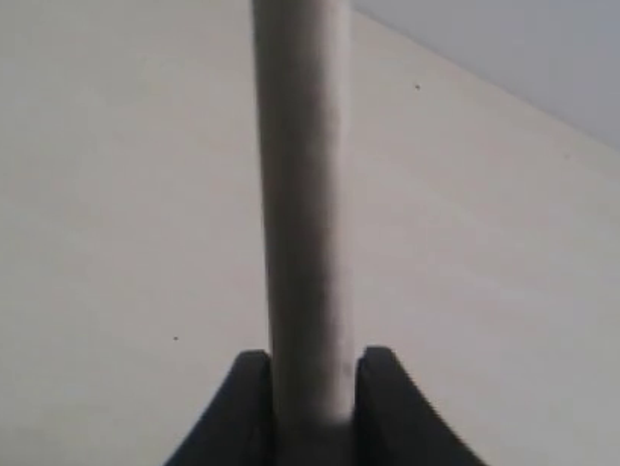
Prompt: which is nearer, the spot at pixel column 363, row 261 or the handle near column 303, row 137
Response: The handle near column 303, row 137.

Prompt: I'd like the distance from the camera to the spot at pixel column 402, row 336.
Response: 29.4 centimeters.

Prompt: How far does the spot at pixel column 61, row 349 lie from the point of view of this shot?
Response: 21.5 centimeters.

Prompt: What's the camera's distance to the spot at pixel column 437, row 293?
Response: 32.3 centimeters.

